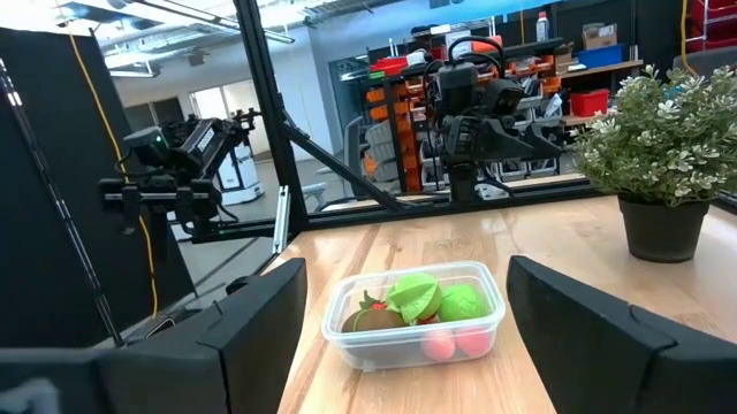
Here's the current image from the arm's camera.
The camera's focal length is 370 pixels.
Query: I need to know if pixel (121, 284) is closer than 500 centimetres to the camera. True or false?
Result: True
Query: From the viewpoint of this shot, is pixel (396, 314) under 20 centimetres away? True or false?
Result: False
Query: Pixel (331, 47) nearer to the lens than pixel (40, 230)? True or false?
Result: False
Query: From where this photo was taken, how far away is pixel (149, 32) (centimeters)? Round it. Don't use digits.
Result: Four hundred six centimetres
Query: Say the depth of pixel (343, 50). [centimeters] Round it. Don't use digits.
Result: Four hundred eighty centimetres
